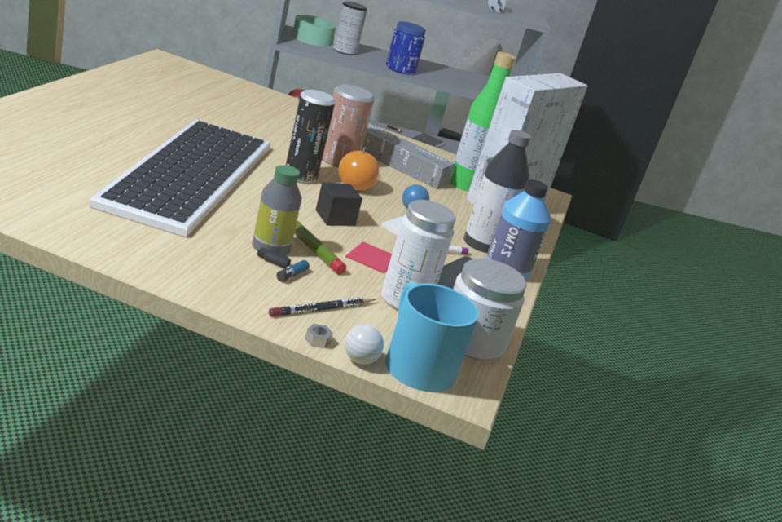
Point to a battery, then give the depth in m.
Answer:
(292, 271), 1.056 m

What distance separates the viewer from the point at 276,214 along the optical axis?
107.2 centimetres

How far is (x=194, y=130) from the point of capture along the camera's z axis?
1.349m

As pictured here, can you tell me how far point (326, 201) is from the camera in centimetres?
121.4

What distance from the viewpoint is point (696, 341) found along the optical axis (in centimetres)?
271.0

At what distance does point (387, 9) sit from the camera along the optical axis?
3335mm

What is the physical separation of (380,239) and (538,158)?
0.350 meters

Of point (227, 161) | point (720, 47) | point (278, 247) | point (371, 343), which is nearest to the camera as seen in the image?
point (371, 343)

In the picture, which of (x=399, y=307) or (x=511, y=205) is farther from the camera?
(x=511, y=205)

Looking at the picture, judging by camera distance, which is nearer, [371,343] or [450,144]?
[371,343]

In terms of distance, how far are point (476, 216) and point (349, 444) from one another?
794 mm

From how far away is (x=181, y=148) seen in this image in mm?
1277

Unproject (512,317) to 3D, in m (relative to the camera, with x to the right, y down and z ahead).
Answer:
(0.139, 0.065, 0.988)

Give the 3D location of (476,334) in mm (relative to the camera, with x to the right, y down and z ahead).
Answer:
(98, 84, 987)

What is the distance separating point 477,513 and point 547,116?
0.858m

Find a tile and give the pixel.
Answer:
(371, 257)

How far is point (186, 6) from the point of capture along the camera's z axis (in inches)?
130.89

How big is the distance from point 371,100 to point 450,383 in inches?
23.24

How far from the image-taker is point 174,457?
1.702 metres
